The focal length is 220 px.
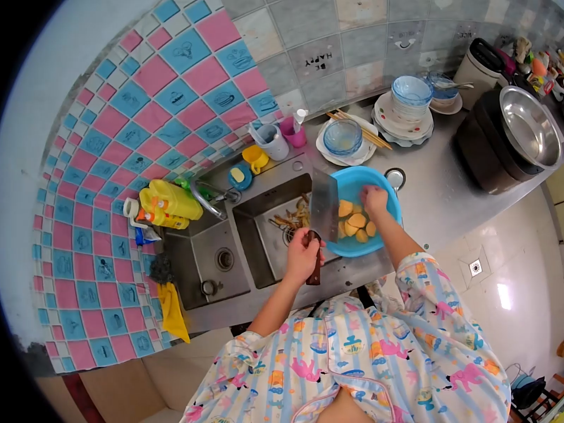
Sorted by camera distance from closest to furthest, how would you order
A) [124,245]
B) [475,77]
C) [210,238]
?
1. [475,77]
2. [124,245]
3. [210,238]

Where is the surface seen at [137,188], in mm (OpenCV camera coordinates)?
(-555, -86, 687)

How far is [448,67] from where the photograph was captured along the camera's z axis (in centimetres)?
56.0

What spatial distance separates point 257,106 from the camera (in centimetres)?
61.7

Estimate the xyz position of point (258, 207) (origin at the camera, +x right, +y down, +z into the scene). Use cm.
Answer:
(-10.6, -1.8, 96.0)

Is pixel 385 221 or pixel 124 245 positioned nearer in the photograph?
pixel 385 221

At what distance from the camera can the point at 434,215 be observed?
0.578 meters

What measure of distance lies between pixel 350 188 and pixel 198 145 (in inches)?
20.75

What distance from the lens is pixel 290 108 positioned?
2.177 feet

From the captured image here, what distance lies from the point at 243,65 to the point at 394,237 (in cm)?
55.4

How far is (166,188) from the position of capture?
676 mm

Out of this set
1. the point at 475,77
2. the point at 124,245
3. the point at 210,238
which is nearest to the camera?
the point at 475,77

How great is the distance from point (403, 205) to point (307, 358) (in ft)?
1.823

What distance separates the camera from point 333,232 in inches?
20.87

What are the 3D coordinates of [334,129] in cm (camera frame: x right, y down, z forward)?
(16.5, -26.8, 65.7)

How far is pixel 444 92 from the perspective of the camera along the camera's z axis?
516mm

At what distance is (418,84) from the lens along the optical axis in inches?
18.50

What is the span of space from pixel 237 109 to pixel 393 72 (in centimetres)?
55.4

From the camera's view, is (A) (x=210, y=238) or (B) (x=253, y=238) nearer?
(B) (x=253, y=238)

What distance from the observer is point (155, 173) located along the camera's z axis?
30.15 inches

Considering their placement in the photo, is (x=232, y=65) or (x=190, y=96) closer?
(x=232, y=65)

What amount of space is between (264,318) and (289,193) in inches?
24.47

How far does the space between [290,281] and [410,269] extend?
0.235m
